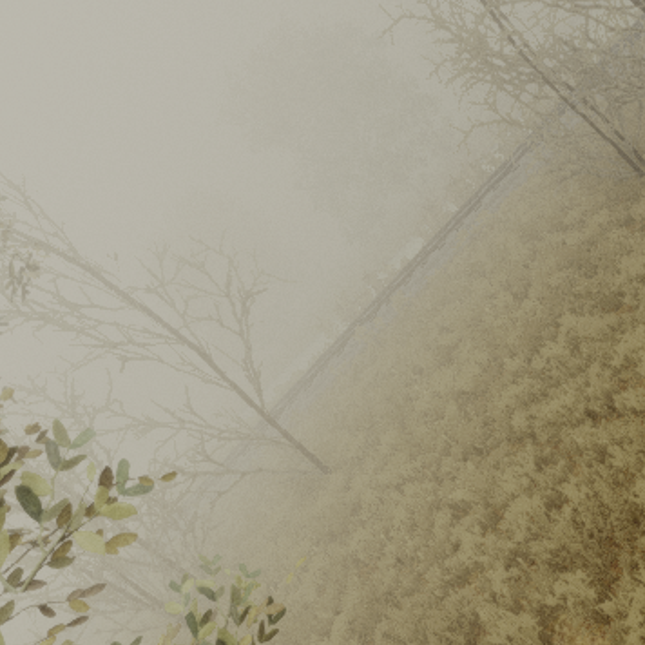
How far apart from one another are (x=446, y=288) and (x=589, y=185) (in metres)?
5.63

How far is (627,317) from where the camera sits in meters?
8.14

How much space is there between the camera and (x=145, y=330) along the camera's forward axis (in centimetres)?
1447

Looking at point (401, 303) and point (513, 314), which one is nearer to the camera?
point (513, 314)

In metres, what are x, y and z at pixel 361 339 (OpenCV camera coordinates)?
(1.62, 0.56, 22.64)

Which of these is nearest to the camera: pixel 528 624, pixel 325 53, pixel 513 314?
pixel 528 624

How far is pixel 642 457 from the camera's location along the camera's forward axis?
548cm

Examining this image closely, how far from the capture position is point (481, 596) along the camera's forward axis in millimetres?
7018

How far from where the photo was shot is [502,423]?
355 inches

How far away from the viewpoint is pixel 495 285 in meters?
13.5

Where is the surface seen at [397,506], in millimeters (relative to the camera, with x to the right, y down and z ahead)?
(1301, 2956, 9963)

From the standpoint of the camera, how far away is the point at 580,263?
10.6 metres

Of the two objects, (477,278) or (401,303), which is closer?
(477,278)

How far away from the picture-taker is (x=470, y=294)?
16.0 meters

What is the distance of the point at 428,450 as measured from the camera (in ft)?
35.0

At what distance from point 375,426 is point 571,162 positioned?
7.58 metres

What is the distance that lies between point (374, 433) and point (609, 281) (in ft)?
22.3

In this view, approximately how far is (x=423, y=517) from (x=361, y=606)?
145cm

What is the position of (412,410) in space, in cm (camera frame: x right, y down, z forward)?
(209, 191, 1328)

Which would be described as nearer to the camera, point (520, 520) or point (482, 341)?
point (520, 520)

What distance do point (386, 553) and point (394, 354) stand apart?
8.66 meters

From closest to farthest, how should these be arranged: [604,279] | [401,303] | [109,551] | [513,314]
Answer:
[109,551]
[604,279]
[513,314]
[401,303]
